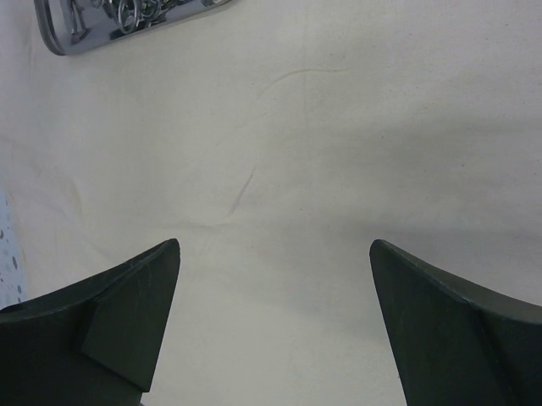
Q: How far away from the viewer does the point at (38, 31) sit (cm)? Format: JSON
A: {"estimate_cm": 33.2}
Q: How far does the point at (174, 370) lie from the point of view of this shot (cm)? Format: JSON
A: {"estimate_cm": 33.6}
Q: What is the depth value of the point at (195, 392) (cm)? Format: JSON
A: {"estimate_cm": 32.7}
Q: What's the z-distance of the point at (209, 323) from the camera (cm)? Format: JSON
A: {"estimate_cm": 29.3}
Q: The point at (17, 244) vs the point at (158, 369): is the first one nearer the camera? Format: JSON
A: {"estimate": false}
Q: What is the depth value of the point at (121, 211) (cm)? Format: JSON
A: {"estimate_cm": 32.3}
